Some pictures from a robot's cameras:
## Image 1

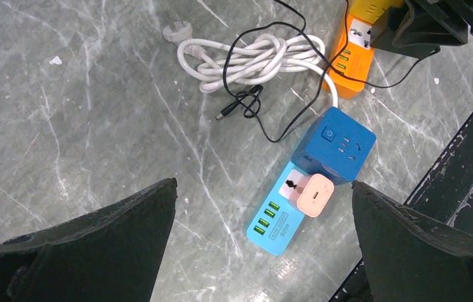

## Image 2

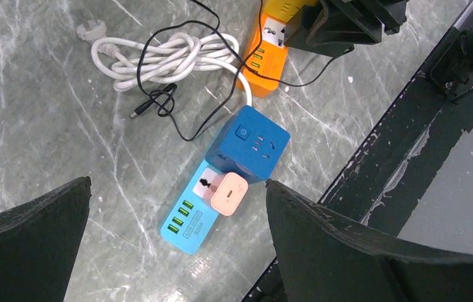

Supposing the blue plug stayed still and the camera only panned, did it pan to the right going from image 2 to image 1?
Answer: no
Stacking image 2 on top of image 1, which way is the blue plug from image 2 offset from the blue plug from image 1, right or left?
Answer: left
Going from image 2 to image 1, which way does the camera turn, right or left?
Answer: left
